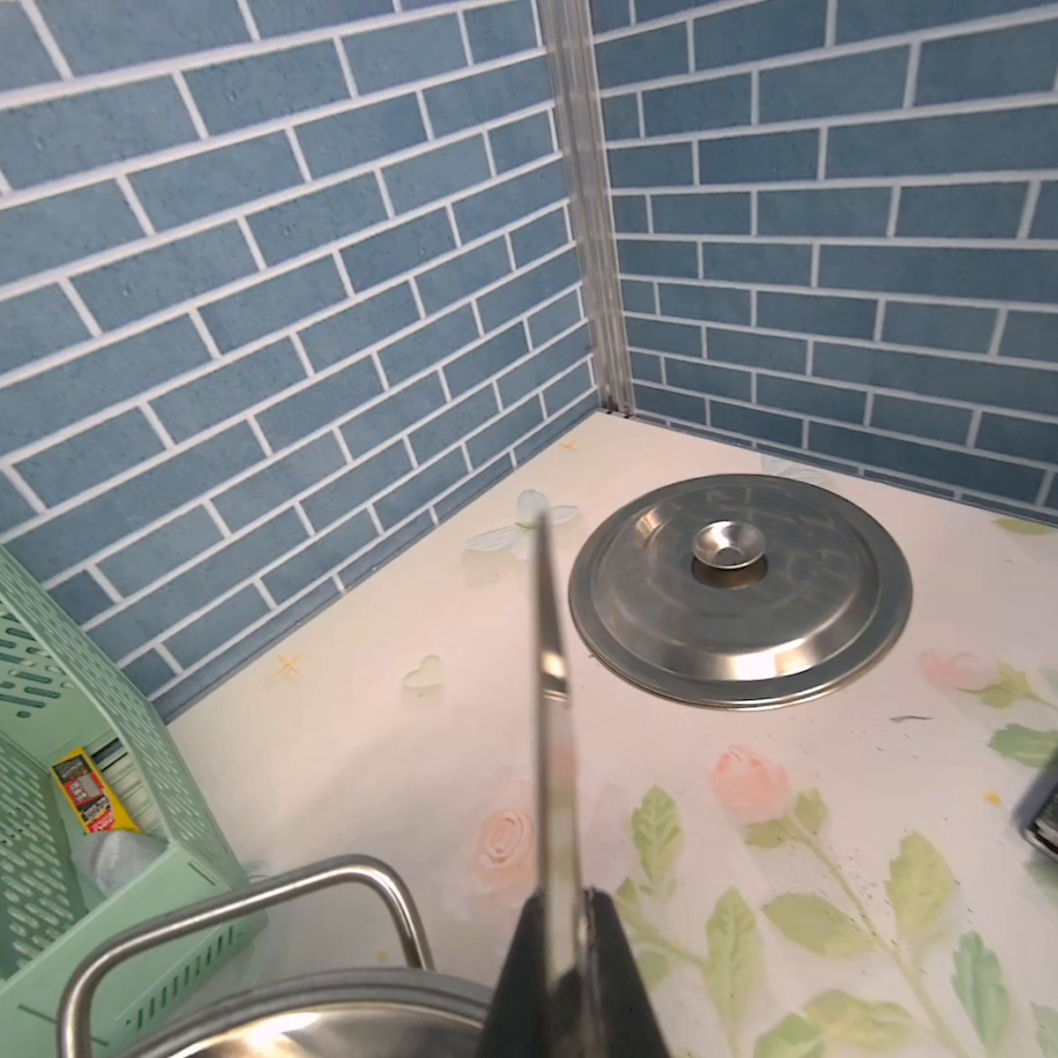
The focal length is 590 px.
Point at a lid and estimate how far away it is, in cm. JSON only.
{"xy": [742, 582], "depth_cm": 44.8}
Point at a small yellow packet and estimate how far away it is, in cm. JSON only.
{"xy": [96, 806], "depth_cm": 42.0}
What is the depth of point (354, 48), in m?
0.452
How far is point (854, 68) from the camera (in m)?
0.434
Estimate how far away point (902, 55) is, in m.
0.412
